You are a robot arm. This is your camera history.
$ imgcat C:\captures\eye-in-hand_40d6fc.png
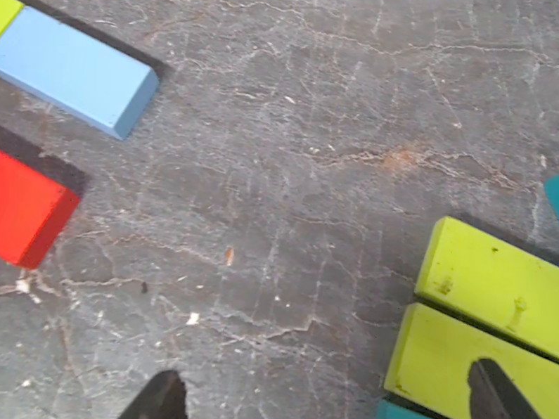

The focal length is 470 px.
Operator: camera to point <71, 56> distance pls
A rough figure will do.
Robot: 195 mm
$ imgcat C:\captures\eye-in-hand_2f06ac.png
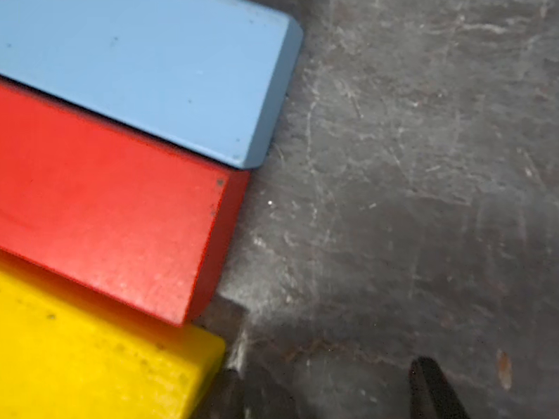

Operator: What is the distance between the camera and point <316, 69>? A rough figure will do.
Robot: 98 mm
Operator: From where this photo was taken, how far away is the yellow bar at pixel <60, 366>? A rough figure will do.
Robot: 101 mm
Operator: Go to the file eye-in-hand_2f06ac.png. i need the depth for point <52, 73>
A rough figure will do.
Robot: 96 mm
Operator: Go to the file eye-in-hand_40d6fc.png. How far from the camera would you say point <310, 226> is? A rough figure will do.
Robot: 195 mm
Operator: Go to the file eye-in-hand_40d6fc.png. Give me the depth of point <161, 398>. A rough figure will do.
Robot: 93 mm
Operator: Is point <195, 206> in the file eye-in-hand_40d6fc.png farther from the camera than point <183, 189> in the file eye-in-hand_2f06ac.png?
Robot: yes
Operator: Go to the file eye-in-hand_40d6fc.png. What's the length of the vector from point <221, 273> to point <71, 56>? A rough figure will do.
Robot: 102 mm
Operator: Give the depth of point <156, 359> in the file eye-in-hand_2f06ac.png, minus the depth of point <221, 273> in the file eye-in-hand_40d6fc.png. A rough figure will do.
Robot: -95 mm
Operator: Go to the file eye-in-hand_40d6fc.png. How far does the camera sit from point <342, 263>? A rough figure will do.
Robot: 192 mm
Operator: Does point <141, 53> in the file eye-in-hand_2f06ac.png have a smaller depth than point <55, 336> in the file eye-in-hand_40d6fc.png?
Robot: yes
